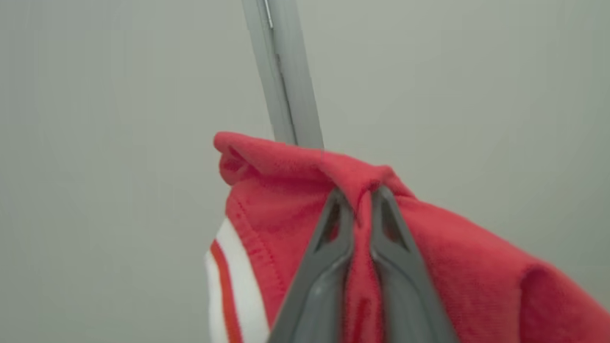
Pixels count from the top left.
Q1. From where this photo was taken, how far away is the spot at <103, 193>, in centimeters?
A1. 47.6cm from the camera.

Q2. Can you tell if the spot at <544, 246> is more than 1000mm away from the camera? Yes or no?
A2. No.

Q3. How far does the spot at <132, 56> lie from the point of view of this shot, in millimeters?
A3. Depth: 458mm.

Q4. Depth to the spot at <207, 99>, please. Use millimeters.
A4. 497mm or so.

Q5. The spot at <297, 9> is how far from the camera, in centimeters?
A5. 49.8cm, roughly.

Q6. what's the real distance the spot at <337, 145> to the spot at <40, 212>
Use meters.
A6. I'd say 0.375m.

